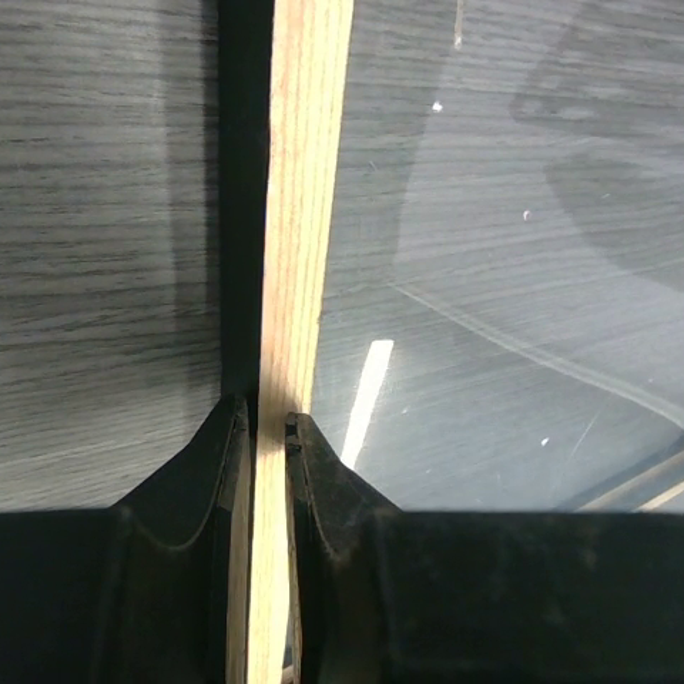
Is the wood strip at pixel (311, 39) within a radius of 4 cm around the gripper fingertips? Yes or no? No
